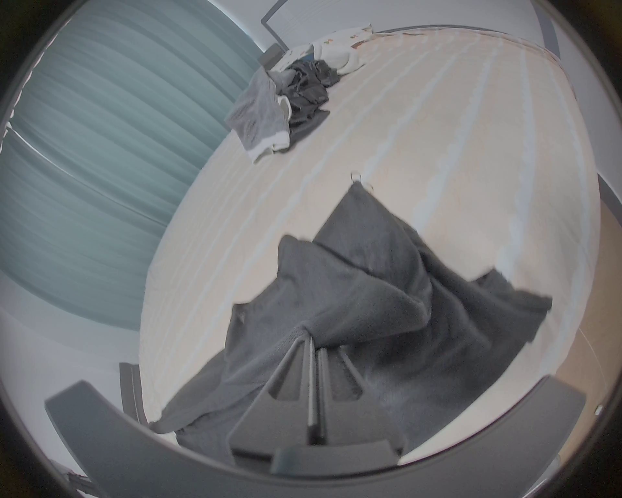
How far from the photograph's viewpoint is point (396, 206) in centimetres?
14.1

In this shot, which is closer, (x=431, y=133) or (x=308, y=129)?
(x=431, y=133)

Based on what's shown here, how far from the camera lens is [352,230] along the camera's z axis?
0.143 metres

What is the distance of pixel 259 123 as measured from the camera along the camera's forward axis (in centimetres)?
30.0

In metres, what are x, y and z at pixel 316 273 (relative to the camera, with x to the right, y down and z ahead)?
(0.005, 0.021, 0.152)

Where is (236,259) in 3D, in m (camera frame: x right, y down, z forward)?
(-0.119, 0.016, 0.255)

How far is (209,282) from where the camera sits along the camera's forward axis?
28.7 centimetres

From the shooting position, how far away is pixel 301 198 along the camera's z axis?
217 millimetres

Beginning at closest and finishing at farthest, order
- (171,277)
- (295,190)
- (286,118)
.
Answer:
(295,190)
(286,118)
(171,277)

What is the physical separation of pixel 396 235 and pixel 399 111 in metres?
0.201

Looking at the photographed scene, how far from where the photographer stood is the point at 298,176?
240 mm

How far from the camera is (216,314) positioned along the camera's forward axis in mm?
239

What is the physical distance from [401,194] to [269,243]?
0.166m

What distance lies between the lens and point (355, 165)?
185mm

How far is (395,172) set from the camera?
5.99 inches

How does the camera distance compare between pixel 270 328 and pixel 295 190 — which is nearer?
pixel 270 328

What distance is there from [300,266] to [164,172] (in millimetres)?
1594

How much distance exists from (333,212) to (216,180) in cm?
55.1

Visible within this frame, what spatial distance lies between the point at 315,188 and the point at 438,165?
0.470 ft

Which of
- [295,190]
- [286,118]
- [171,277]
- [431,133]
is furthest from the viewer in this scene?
[171,277]

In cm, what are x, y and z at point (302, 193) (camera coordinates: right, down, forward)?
(-1.2, -7.5, 22.0)

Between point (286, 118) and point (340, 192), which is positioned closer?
point (340, 192)

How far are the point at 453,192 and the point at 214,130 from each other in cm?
161.6
